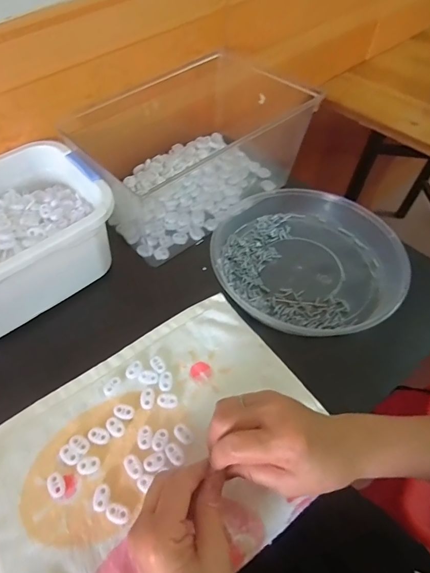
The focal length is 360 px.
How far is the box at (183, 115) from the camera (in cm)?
55.4
